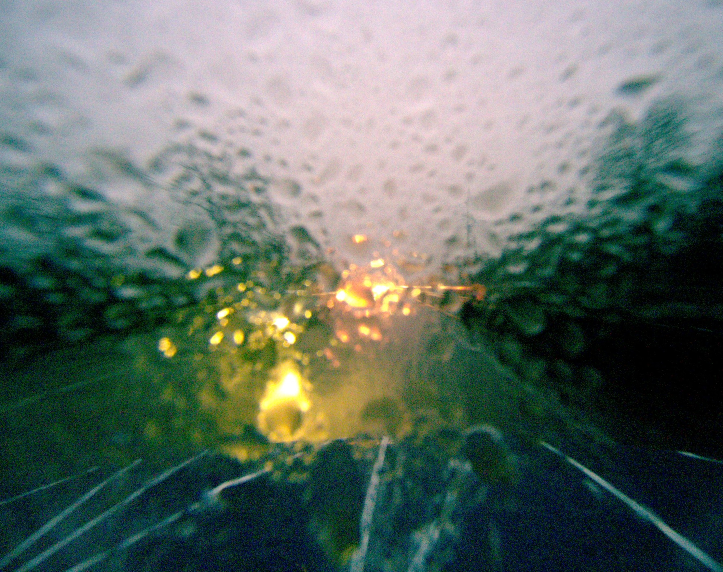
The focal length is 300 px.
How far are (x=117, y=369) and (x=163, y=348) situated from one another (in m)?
2.56

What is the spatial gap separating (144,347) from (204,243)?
3679cm

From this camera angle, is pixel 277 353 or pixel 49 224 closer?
pixel 277 353

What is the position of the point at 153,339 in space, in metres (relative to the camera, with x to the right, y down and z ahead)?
(-7.46, 1.95, 11.40)

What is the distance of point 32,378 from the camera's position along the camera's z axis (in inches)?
269

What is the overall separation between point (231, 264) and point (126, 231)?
741 inches

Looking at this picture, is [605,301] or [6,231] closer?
[605,301]

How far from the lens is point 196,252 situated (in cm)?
3991

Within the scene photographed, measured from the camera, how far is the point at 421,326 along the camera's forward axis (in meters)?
11.0

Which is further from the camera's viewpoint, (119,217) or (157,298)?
(119,217)

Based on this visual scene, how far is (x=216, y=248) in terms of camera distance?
42.7 metres

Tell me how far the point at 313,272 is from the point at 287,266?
681cm

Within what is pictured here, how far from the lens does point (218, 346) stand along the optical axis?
9.35 m

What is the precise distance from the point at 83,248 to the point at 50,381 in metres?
22.4

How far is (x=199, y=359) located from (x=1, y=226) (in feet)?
97.1

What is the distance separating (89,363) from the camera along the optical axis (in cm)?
806

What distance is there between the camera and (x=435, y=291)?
23769 mm

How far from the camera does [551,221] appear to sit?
201 ft

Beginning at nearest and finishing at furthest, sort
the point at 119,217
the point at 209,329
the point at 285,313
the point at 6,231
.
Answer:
the point at 285,313 → the point at 209,329 → the point at 6,231 → the point at 119,217

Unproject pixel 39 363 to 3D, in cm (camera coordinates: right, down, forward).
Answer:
(-828, 199, 840)

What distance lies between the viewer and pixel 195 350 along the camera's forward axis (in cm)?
893

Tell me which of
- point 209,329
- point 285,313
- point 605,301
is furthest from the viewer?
point 209,329

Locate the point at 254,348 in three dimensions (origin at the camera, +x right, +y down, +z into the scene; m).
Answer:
(-2.89, 1.71, 8.37)
